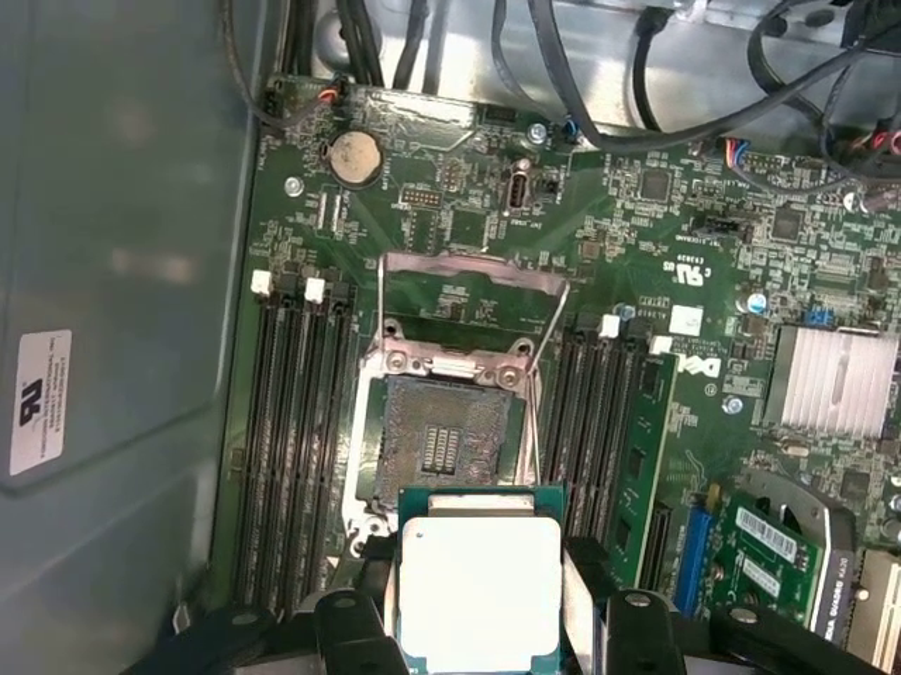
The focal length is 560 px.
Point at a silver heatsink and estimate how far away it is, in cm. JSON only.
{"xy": [831, 386], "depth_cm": 22.8}
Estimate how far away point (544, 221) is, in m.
0.232
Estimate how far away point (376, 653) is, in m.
0.090
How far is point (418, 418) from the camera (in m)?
0.233
